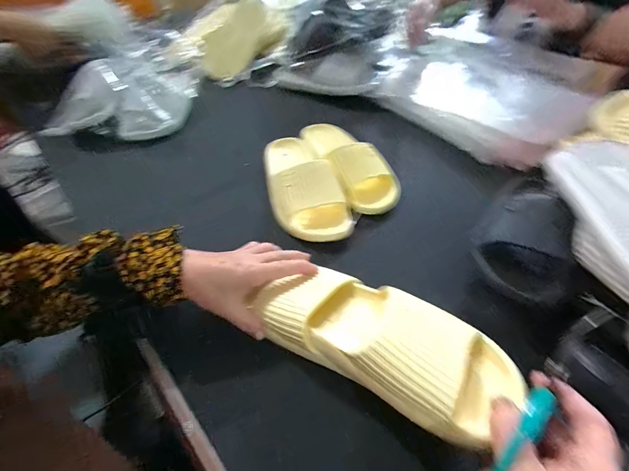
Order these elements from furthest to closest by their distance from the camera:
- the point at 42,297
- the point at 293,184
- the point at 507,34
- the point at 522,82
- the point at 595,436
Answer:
the point at 507,34
the point at 522,82
the point at 293,184
the point at 42,297
the point at 595,436

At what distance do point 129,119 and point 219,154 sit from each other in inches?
7.75

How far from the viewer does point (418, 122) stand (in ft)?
2.125

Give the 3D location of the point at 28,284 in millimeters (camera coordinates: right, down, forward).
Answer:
(-279, 48, 300)

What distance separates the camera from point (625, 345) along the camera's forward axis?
0.968 ft

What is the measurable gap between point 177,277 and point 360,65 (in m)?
0.668

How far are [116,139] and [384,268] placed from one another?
0.601 m

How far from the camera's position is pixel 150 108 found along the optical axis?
0.637 meters

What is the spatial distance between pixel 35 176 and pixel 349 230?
2131 mm

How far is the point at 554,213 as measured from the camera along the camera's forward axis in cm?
35.3

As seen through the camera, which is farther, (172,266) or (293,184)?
(293,184)

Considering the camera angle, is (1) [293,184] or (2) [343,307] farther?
(1) [293,184]

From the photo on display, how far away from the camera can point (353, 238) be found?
0.447 m

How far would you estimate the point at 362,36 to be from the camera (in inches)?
26.71

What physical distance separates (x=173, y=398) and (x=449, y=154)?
583 millimetres

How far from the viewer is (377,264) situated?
43.3cm

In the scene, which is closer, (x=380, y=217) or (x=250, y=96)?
(x=380, y=217)

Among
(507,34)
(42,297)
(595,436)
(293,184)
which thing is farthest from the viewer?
(507,34)

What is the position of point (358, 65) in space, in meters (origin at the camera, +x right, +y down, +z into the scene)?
(0.104, -0.407, 0.736)

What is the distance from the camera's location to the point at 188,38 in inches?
29.48

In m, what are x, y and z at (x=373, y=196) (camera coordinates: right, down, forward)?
(0.093, -0.062, 0.485)

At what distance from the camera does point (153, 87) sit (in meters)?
0.657

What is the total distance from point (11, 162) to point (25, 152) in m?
0.130
